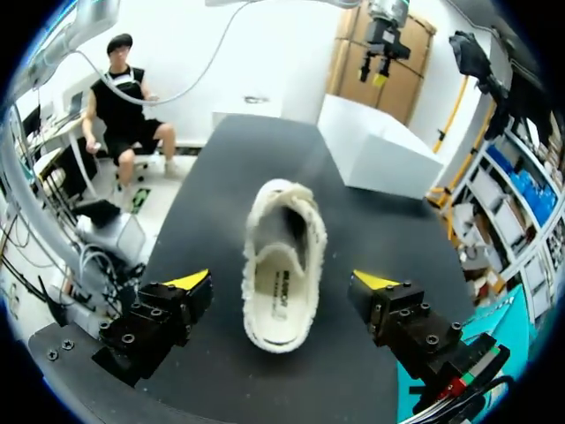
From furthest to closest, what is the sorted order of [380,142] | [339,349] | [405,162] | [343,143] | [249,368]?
[343,143]
[405,162]
[380,142]
[339,349]
[249,368]

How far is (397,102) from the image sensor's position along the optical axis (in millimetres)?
1146

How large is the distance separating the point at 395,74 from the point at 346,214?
57.28 inches

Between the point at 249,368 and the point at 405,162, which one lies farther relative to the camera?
the point at 405,162

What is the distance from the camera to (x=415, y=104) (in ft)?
3.750

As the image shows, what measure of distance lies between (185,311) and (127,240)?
97.0 cm

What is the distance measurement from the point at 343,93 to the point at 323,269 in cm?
135.2

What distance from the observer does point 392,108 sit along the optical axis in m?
1.190

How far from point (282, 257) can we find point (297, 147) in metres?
0.378

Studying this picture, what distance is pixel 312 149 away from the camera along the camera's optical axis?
20.78 inches

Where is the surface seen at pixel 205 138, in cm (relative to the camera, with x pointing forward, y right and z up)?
(157.0, -72.6, 67.0)

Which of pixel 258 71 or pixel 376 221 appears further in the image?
pixel 258 71

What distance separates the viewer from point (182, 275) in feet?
0.722

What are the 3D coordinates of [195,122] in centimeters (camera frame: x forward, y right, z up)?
(145.3, -79.6, 79.8)

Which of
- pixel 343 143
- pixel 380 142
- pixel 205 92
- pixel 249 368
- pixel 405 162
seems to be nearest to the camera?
pixel 249 368

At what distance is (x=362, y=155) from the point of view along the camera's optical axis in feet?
1.201

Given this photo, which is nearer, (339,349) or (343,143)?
(339,349)

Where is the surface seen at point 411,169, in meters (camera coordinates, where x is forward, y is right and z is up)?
(0.387, 0.330, 0.103)

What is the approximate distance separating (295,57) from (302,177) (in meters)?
1.246

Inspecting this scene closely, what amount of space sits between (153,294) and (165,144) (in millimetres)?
1472

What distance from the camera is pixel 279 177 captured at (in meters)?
0.406

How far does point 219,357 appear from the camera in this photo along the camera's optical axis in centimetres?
15.7

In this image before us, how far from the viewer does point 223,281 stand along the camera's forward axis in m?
0.228
